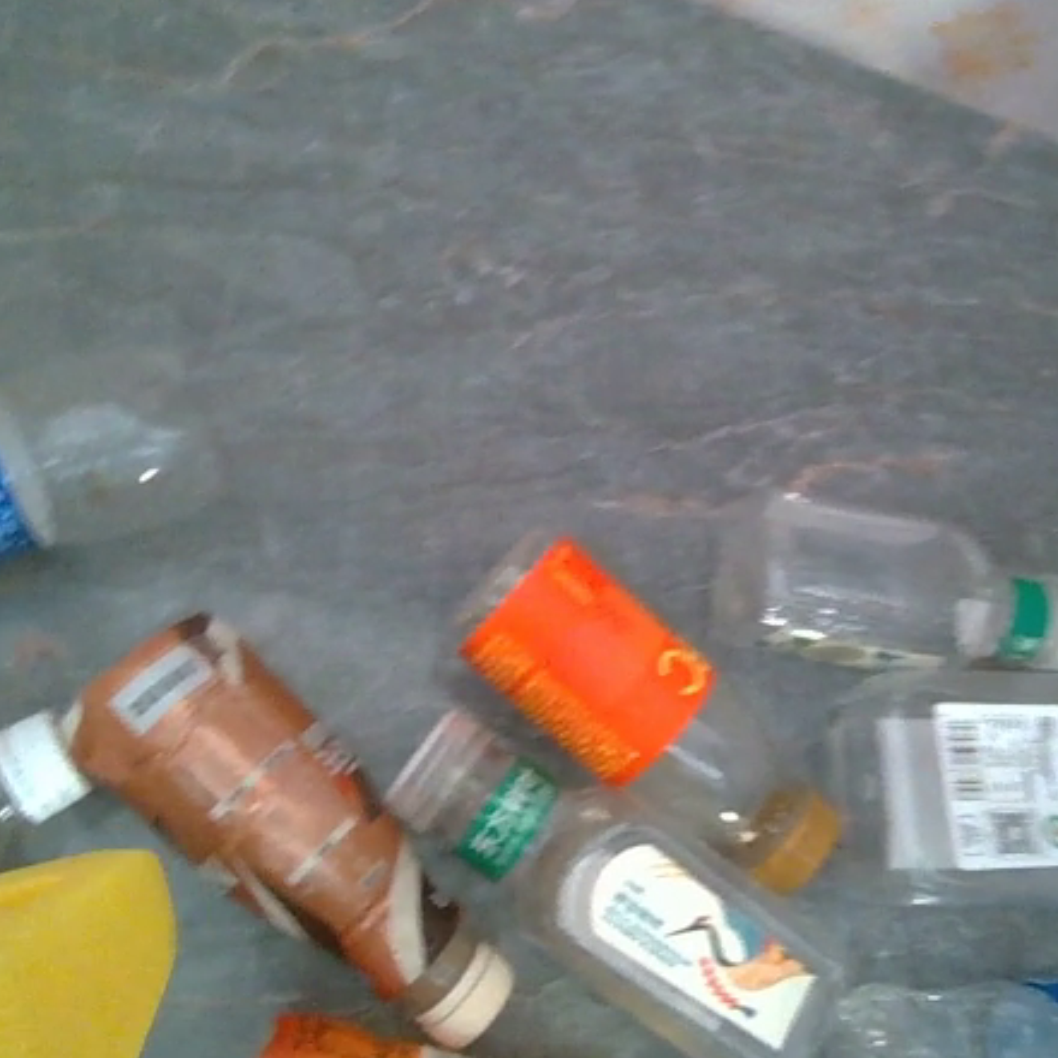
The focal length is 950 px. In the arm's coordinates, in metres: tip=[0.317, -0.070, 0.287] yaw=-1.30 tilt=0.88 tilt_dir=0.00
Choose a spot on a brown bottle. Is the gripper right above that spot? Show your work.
Brown bottle: at (188, 727)
Going straight down, the gripper lands at: (417, 895)
Error right in the picture ≈ -0.072 m
Error up in the picture ≈ 0.047 m
Picture right, in the arm's axes = (cos(yaw), sin(yaw)) = (cos(-1.30), sin(-1.30)) = (0.267, -0.964)
Picture up, in the arm's axes = (-sin(yaw), cos(yaw)) = (0.964, 0.267)
Move = error right × picture right + error up × picture up = -0.072 × (0.267, -0.964) + 0.047 × (0.964, 0.267) = (0.026, 0.082) m
Goal = tip + move = (0.317, -0.070) + (0.026, 0.082) = (0.343, 0.012) m
Length of the move = √(0.026² + 0.082²) = 0.086 m
Lined up (within 0.02 m)? 0.086 ≥ 0.02, so no
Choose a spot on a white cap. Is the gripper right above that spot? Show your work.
White cap: at (39, 780)
Going straight down, the gripper lands at: (417, 895)
Error right in the picture ≈ -0.114 m
Error up in the picture ≈ 0.033 m
Picture right, in the arm's axes = (cos(yaw), sin(yaw)) = (cos(-1.30), sin(-1.30)) = (0.267, -0.964)
Picture up, in the arm's axes = (-sin(yaw), cos(yaw)) = (0.964, 0.267)
Move = error right × picture right + error up × picture up = -0.114 × (0.267, -0.964) + 0.033 × (0.964, 0.267) = (0.001, 0.119) m
Goal = tip + move = (0.317, -0.070) + (0.001, 0.119) = (0.318, 0.049) m
Length of the move = √(0.001² + 0.119²) = 0.119 m
Lined up (within 0.02 m)? 0.119 ≥ 0.02, so no
